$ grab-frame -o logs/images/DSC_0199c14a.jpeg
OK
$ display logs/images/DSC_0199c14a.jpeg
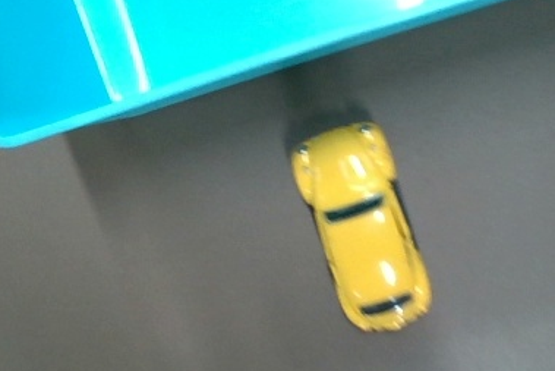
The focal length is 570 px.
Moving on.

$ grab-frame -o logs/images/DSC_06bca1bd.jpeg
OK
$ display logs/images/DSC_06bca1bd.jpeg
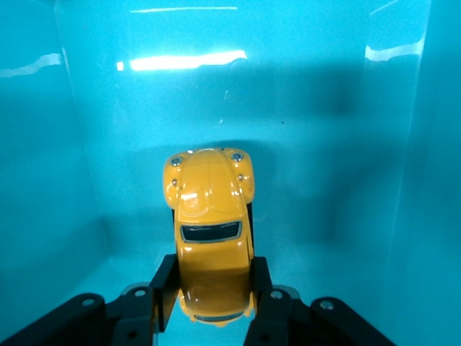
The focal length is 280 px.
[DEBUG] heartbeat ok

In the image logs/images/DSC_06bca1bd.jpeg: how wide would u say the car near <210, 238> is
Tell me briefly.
I'd put it at 39mm.

